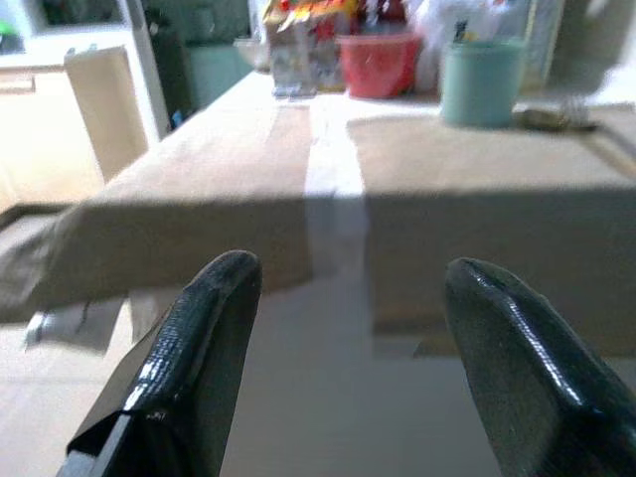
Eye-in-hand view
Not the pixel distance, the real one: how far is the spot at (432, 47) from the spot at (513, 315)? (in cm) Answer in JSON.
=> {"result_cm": 52.2}
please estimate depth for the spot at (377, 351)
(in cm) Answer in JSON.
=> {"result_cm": 39.2}
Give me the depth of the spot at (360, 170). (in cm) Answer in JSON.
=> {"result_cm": 32.6}
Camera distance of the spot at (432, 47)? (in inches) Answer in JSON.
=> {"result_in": 20.1}
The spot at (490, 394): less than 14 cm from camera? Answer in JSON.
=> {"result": true}
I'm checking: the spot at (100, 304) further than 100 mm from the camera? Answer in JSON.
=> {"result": true}
